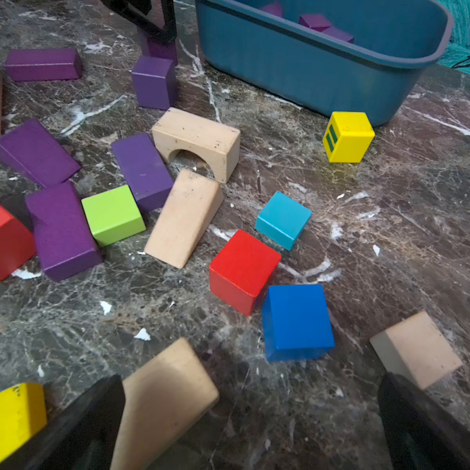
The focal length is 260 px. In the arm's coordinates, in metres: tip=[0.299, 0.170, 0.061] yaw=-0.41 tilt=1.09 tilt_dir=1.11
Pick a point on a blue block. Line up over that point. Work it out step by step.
Blue block: pixel (282, 219)
Where the gripper would land: (238, 407)
Gap right in the image ≈ 0.027 m
Gap up in the image ≈ 0.102 m
Image right, in the arm's axes = (cos(yaw), sin(yaw)) = (cos(-0.41), sin(-0.41)) = (0.917, -0.399)
Image up, in the arm's axes = (-sin(yaw), cos(yaw)) = (0.399, 0.917)
Move = gap right * image right + gap up * image up = 0.027 * (0.917, -0.399) + 0.102 * (0.399, 0.917) = (0.065, 0.083) m
New position = tip + move = (0.299, 0.170) + (0.065, 0.083) = (0.364, 0.253) m
Length of the move = sqrt(0.065^2 + 0.083^2) = 0.105 m
Already lined up (within 0.02 m)? 0.105 >= 0.02, so no
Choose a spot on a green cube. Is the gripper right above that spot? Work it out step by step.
Green cube: pixel (113, 214)
Where the gripper would land: (238, 407)
Gap right in the image ≈ -0.085 m
Gap up in the image ≈ 0.097 m
Image right, in the arm's axes = (cos(yaw), sin(yaw)) = (cos(-0.41), sin(-0.41)) = (0.917, -0.399)
Image up, in the arm's axes = (-sin(yaw), cos(yaw)) = (0.399, 0.917)
Move = gap right * image right + gap up * image up = -0.085 * (0.917, -0.399) + 0.097 * (0.399, 0.917) = (-0.039, 0.123) m
New position = tip + move = (0.299, 0.170) + (-0.039, 0.123) = (0.260, 0.293) m
Length of the move = sqrt((-0.039)^2 + 0.123^2) = 0.129 m
Lined up (within 0.02 m)? 0.129 >= 0.02, so no
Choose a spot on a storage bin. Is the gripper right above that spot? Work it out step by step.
Storage bin: pixel (322, 72)
Where the gripper would land: (238, 407)
Gap right in the image ≈ 0.063 m
Gap up in the image ≈ 0.230 m
Image right, in the arm's axes = (cos(yaw), sin(yaw)) = (cos(-0.41), sin(-0.41)) = (0.917, -0.399)
Image up, in the arm's axes = (-sin(yaw), cos(yaw)) = (0.399, 0.917)
Move = gap right * image right + gap up * image up = 0.063 * (0.917, -0.399) + 0.230 * (0.399, 0.917) = (0.150, 0.186) m
New position = tip + move = (0.299, 0.170) + (0.150, 0.186) = (0.449, 0.356) m
Length of the move = sqrt(0.150^2 + 0.186^2) = 0.239 m
Lined up (within 0.02 m)? 0.239 >= 0.02, so no
